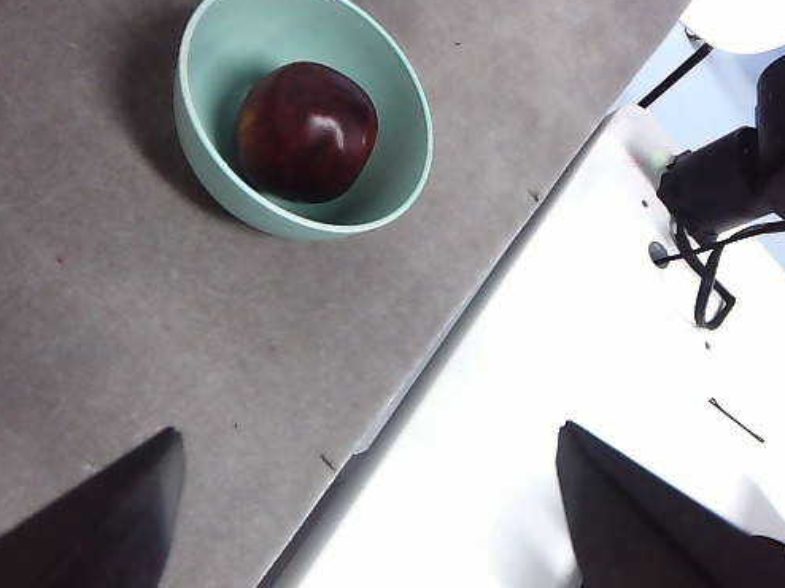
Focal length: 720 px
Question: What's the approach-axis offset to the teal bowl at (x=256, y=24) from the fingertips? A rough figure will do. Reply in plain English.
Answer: The gripper's remaining advance to be level with the teal bowl at (x=256, y=24) is 24 cm.

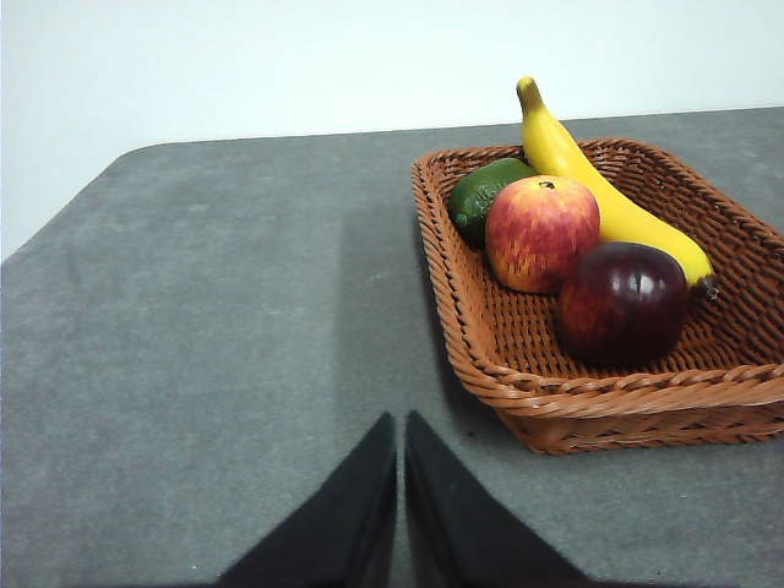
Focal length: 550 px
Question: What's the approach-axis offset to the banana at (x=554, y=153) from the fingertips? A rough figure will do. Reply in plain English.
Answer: The gripper's remaining advance to be level with the banana at (x=554, y=153) is 31 cm.

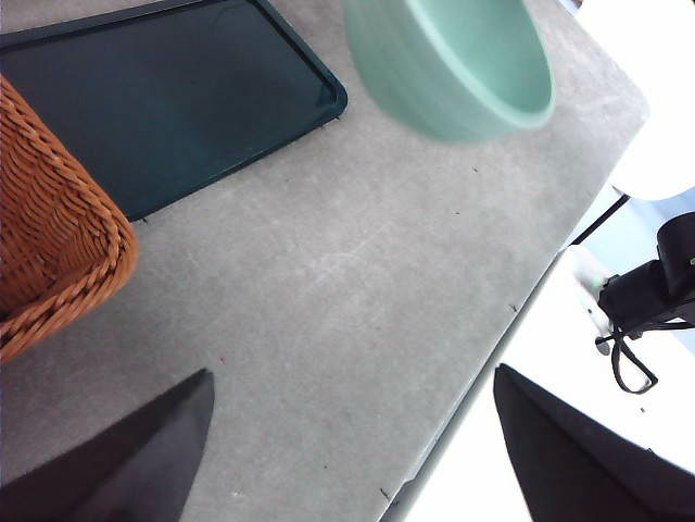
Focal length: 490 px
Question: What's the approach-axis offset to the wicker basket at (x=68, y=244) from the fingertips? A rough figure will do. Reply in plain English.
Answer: The gripper's remaining advance to be level with the wicker basket at (x=68, y=244) is 16 cm.

